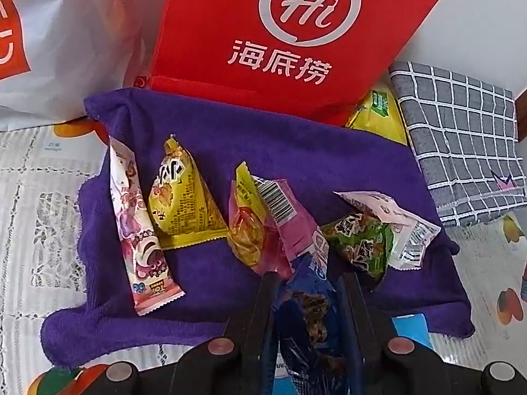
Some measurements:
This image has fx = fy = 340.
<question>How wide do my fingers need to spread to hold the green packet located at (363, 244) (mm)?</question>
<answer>45</answer>
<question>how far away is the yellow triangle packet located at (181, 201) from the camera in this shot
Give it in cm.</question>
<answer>22.0</answer>
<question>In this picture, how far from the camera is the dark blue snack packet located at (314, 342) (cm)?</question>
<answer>9.8</answer>
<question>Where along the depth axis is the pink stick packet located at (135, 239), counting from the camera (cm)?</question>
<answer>20.1</answer>
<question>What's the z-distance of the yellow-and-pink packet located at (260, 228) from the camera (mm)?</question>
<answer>225</answer>
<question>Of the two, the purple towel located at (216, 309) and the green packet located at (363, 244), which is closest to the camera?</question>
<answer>purple towel</answer>
